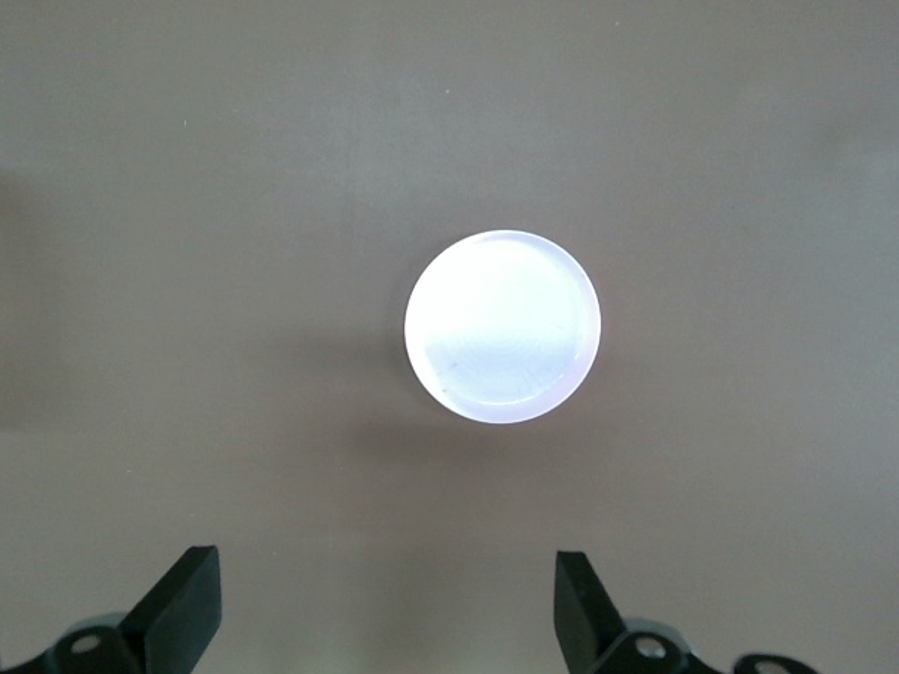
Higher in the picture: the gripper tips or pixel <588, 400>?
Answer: Pixel <588, 400> is higher in the picture.
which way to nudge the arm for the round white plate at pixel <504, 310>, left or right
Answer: Pretty sure it's right.
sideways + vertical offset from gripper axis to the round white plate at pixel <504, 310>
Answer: It's 0.084 m to the right and 0.059 m up in the gripper's frame.
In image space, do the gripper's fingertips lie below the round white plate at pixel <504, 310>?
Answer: Yes.
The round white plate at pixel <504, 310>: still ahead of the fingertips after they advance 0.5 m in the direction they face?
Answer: No
